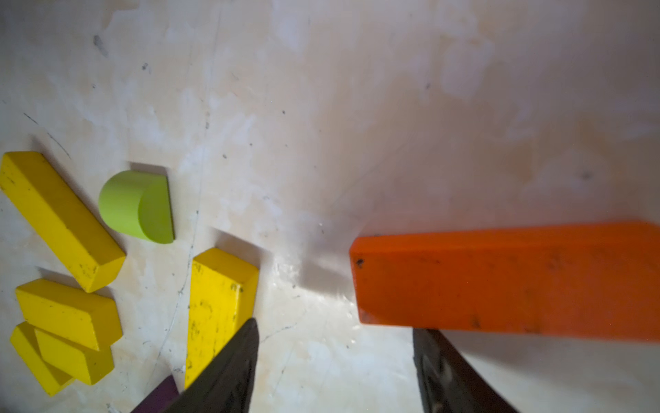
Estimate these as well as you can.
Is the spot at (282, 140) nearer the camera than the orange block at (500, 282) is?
No

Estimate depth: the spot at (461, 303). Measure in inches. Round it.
3 in

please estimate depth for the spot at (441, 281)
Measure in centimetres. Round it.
8 cm

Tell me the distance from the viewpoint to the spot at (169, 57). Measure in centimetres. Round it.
11 cm

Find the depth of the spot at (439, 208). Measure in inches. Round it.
3 in

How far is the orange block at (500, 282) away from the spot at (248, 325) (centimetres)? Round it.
9 cm

